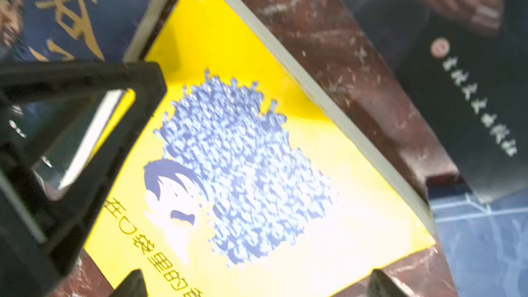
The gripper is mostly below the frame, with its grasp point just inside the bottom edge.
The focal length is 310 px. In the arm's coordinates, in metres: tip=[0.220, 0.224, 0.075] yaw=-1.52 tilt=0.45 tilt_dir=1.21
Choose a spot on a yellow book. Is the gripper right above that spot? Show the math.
Yellow book: at (251, 171)
Spot straight below the gripper: (304, 192)
Error right in the picture ≈ -0.028 m
Error up in the picture ≈ 0.004 m
Picture right, in the arm's axes = (cos(yaw), sin(yaw)) = (cos(-1.52), sin(-1.52)) = (0.051, -0.999)
Picture up, in the arm's axes = (-sin(yaw), cos(yaw)) = (0.999, 0.051)
Move = error right × picture right + error up × picture up = -0.028 × (0.051, -0.999) + 0.004 × (0.999, 0.051) = (0.003, 0.028) m
New position = tip + move = (0.220, 0.224) + (0.003, 0.028) = (0.223, 0.252) m
Length of the move = √(0.003² + 0.028²) = 0.028 m
Lined up (within 0.02 m)? 0.028 ≥ 0.02, so no
